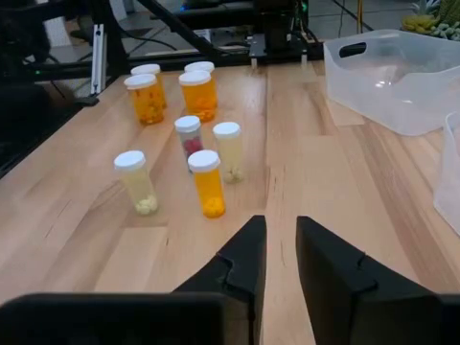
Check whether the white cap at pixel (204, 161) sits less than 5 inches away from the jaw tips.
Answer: No.
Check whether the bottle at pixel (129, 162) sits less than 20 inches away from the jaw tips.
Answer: Yes.
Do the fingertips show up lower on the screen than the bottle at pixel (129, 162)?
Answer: Yes.
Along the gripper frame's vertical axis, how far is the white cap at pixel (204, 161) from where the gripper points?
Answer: 1.1 inches down.
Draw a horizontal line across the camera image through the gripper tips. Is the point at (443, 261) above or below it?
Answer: Below.
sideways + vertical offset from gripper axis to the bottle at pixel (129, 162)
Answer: 4.8 inches left, 1.2 inches down.
